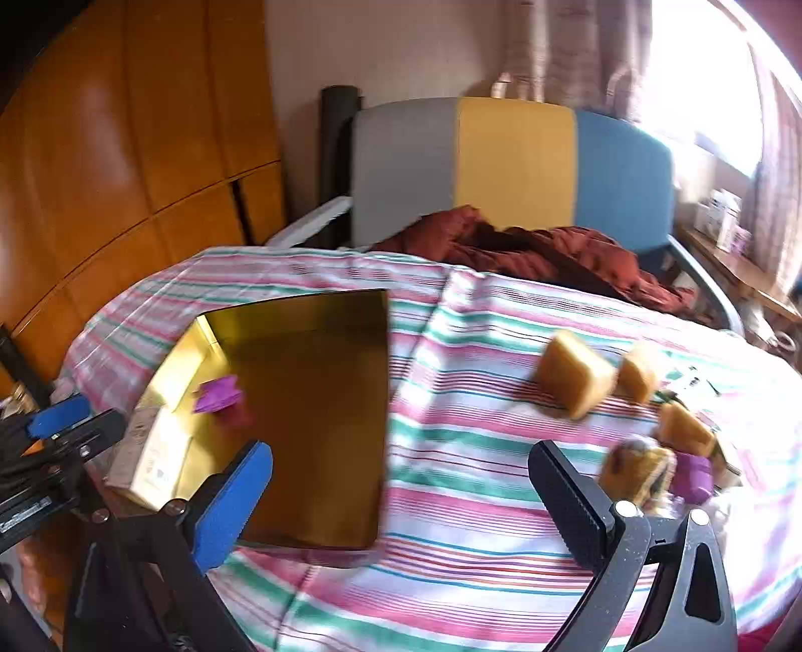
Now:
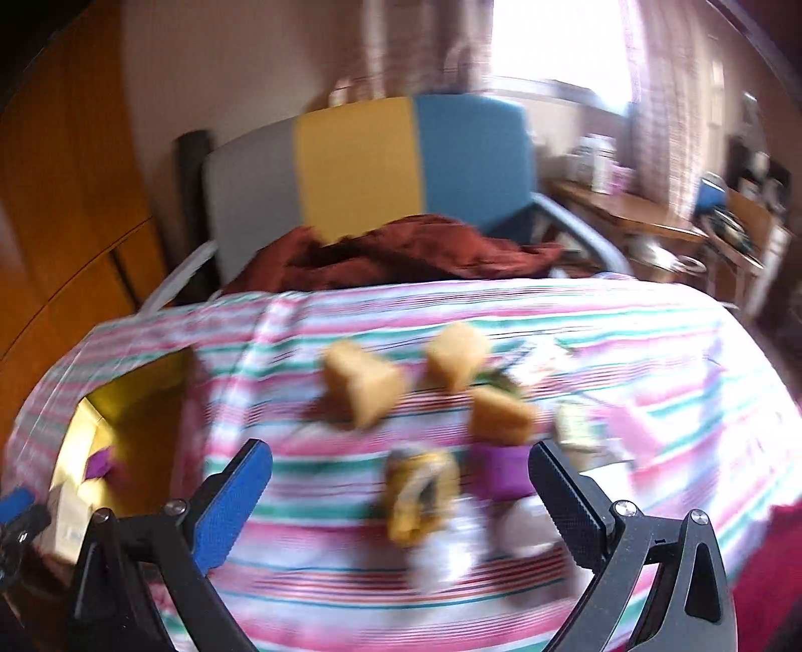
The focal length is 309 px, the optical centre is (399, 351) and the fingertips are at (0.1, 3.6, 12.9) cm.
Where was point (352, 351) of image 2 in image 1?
[577, 343]
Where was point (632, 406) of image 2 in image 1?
[753, 451]
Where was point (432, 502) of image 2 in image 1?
[656, 492]
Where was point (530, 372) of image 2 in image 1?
[691, 402]
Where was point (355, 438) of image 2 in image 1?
[570, 426]
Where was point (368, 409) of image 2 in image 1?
[588, 401]
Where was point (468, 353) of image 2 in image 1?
[656, 372]
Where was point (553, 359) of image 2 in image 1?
[704, 396]
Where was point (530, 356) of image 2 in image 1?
[693, 388]
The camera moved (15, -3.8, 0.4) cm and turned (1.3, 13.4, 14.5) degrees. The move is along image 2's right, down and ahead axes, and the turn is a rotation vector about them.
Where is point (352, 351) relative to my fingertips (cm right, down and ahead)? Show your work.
In image 1: (577, 343)
Lens distortion: too large to triangulate
Estimated depth ≈ 29.9 cm
Right of the camera = (x - centre x) × depth / focal length = (352 - 399) × 29.9 / 309 = -4.5 cm
Down from the camera = (y - centre y) × depth / focal length = (351 - 351) × 29.9 / 309 = 0.0 cm
Offset = (right, down, depth) - fingertips = (-4.5, 0.0, 29.9) - (0.1, 3.6, 12.9) = (-4.6, -3.6, 17.0) cm
Between the fingers? no
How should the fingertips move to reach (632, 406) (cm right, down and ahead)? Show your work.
In image 1: (753, 451)
Lens distortion: too large to triangulate
Estimated depth ≈ 23.4 cm
Right of the camera ≈ 22.7 cm
Down from the camera ≈ 5.4 cm
Offset = (right, down, depth) - fingertips = (22.7, 5.4, 23.4) - (0.1, 3.6, 12.9) = (22.6, 1.8, 10.5) cm
Between the fingers? no
